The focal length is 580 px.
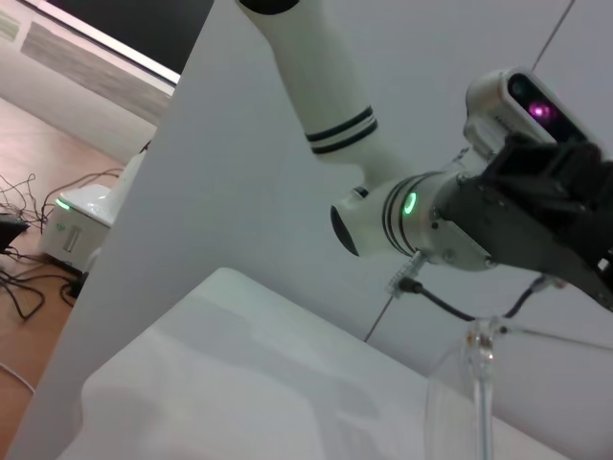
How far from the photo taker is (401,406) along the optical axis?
0.664 m

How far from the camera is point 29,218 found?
8.047 feet

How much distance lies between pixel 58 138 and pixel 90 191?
4.943ft

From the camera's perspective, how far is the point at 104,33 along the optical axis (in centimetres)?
482.1

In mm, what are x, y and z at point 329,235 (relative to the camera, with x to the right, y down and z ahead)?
(23, 4, 776)

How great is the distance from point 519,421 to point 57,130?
12.397 feet

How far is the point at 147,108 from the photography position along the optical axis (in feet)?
15.744

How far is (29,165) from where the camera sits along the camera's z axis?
297.4 cm

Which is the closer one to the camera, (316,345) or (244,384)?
(244,384)

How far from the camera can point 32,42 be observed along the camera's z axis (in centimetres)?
471.6

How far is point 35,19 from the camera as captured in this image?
15.886ft

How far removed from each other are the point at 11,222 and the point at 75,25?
136.06 inches

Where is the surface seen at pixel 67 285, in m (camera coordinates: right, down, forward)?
(-0.884, 0.189, 2.104)

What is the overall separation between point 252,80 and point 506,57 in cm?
31.4

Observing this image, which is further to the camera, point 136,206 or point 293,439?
point 136,206

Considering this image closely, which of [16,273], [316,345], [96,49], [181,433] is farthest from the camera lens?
[96,49]

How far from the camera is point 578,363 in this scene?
0.776m

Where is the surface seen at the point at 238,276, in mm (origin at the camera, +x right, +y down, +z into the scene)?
(-99, 58, 764)

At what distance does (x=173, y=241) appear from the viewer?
803mm

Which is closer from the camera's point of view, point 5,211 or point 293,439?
point 293,439

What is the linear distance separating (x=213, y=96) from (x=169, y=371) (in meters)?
0.400

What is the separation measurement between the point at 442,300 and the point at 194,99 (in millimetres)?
422

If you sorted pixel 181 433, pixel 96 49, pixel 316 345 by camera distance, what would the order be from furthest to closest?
pixel 96 49 > pixel 316 345 > pixel 181 433
